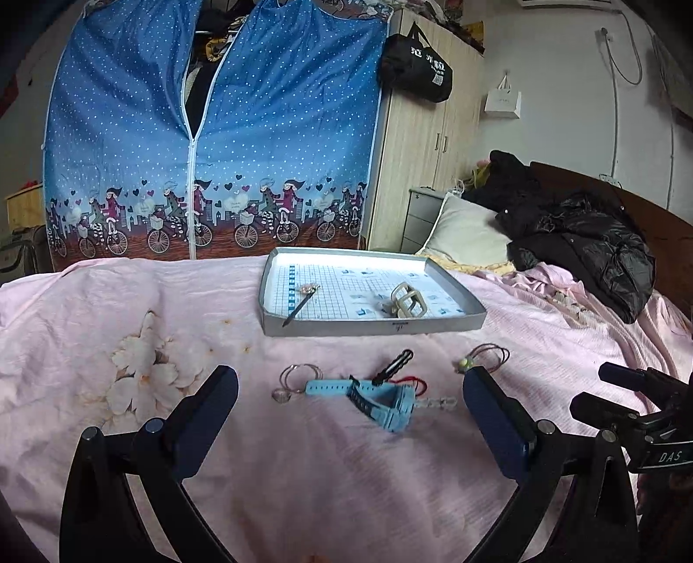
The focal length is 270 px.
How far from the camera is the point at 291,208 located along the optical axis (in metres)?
1.050

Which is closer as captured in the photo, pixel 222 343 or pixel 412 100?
pixel 222 343

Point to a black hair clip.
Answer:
(392, 368)

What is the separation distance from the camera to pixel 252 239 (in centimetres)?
103.4

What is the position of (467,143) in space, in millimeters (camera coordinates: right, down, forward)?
(742, -859, 1373)

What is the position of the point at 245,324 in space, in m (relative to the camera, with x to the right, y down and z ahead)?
(-0.139, 0.058, 0.348)

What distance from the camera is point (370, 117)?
1.048 meters

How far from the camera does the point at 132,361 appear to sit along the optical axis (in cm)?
22.4

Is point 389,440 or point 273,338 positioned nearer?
point 389,440

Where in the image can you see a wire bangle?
(298, 376)

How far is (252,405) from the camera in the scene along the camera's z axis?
234 mm

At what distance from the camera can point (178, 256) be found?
927mm

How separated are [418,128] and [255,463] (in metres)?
1.472

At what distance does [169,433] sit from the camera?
2.23 inches

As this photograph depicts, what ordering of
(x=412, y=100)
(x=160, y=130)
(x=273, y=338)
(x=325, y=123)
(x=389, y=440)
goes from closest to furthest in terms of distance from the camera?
(x=389, y=440) → (x=273, y=338) → (x=160, y=130) → (x=325, y=123) → (x=412, y=100)

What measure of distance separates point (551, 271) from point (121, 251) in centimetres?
149.9

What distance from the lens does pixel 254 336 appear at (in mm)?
331

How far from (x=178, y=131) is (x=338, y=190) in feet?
2.366

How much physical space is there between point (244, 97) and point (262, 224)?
536 mm
